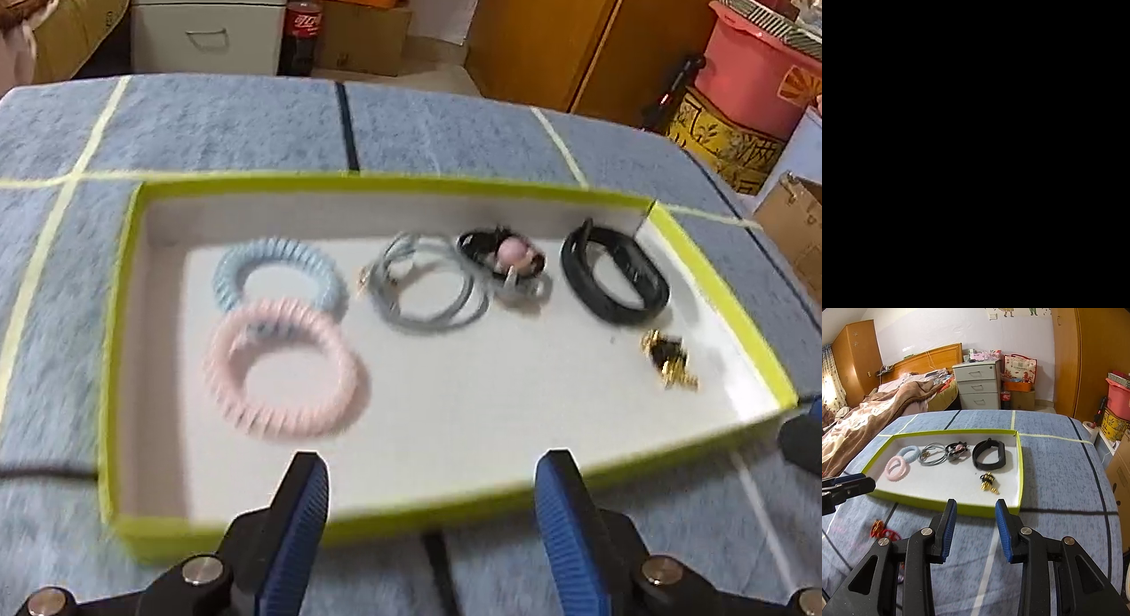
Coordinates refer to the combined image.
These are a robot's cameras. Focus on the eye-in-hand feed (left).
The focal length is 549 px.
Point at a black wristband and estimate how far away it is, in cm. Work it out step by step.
Location: (576, 263)
Endpoints: (576, 228), (649, 323)
Span in pixels = sqrt((649 - 576)**2 + (323 - 228)**2) = 120 px
Physical span ~ 6.1 cm
Depth = focal length * physical span / span in pixels = 549 * 6.1 / 120 = 27.9 cm
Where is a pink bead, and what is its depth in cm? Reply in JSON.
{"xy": [505, 256], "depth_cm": 25.7}
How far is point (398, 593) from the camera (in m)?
0.155
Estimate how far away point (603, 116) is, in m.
1.104
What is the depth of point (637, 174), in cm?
38.4
